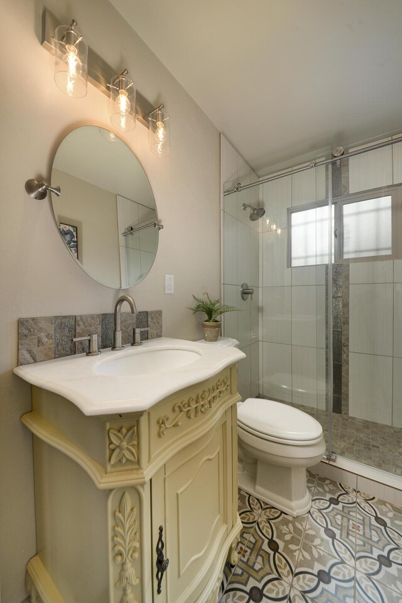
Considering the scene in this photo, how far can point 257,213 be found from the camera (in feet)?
6.39

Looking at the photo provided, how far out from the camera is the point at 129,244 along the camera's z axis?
43.3 inches

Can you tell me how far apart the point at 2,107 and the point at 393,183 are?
229 cm

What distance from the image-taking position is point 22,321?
2.48 ft

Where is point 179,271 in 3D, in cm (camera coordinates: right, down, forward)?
(-12, -17, 141)

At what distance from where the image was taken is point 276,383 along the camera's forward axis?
187cm

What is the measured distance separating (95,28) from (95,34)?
26 millimetres

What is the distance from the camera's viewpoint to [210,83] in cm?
141

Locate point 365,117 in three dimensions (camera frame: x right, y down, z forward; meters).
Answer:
(1.13, -1.26, 1.65)

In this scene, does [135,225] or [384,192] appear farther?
[384,192]

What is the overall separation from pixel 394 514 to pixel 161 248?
1.80m

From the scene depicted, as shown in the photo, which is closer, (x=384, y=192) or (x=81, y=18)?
(x=81, y=18)

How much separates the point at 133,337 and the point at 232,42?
59.2 inches

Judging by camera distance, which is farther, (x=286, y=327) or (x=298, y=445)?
(x=286, y=327)

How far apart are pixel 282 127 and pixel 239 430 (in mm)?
2038

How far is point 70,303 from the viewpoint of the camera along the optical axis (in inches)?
34.7

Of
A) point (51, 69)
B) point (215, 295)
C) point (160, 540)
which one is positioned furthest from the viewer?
point (215, 295)

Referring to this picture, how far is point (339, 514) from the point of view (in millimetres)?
1211

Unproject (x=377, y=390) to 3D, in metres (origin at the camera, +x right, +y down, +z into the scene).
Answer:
(1.35, 0.68, 1.83)

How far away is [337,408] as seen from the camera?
6.19 feet

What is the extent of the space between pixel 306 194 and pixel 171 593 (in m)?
2.05

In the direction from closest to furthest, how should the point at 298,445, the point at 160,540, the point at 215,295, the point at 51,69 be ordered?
the point at 160,540 → the point at 51,69 → the point at 298,445 → the point at 215,295

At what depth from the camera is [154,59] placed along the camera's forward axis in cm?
125
